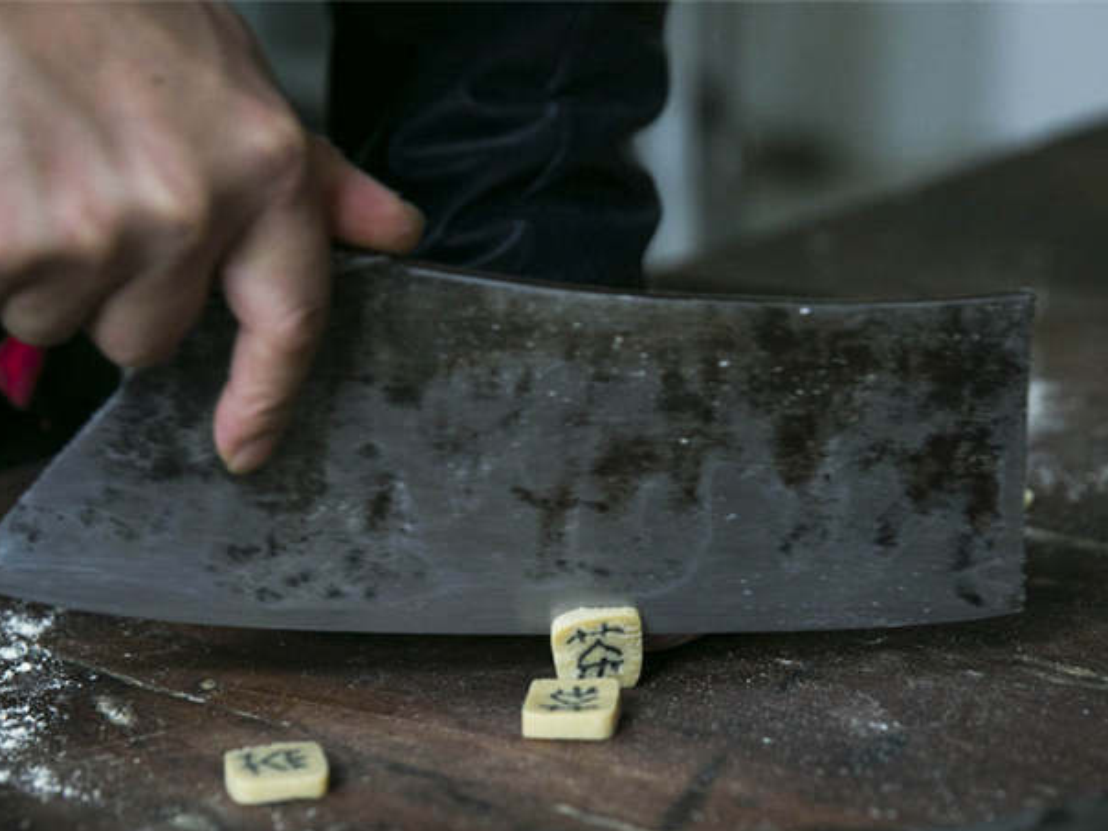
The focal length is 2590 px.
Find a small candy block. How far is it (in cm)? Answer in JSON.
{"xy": [276, 771], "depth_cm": 60.2}
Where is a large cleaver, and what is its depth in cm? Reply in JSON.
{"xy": [558, 466], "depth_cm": 65.1}
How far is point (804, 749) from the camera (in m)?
0.621
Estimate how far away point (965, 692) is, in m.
0.647
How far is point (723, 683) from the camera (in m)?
0.656
